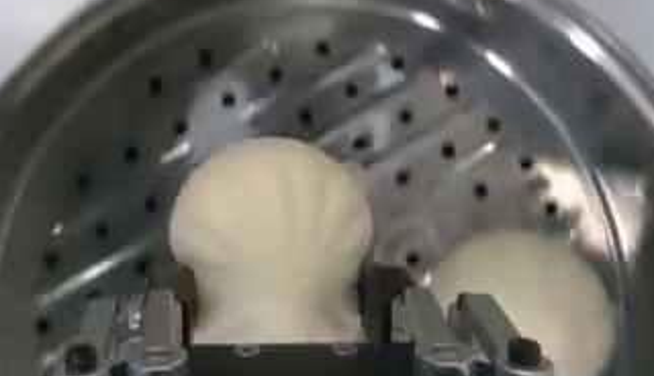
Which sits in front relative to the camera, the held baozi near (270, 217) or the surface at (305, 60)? the held baozi near (270, 217)
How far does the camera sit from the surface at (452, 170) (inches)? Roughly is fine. roughly 12 in
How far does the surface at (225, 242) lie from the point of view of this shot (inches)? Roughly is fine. roughly 9 in
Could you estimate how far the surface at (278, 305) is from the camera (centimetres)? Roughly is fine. roughly 22 cm
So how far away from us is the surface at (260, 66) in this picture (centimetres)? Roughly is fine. roughly 30 cm
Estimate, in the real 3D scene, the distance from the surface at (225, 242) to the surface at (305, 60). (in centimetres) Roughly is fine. roughly 11 cm
